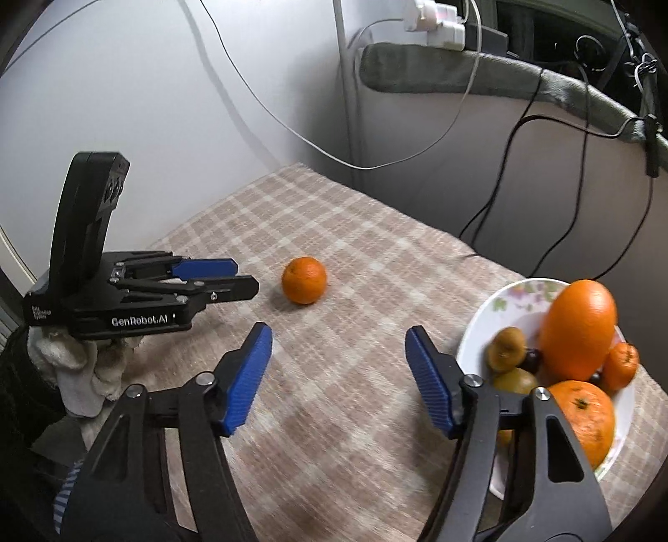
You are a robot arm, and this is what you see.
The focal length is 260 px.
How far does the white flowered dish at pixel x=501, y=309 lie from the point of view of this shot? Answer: Approximately 157mm
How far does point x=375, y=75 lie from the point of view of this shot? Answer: Approximately 325mm
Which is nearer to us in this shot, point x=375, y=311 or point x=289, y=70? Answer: Point x=375, y=311
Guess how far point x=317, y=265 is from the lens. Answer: Approximately 210mm
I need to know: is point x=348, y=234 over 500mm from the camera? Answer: No
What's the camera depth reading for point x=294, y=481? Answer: Approximately 118mm
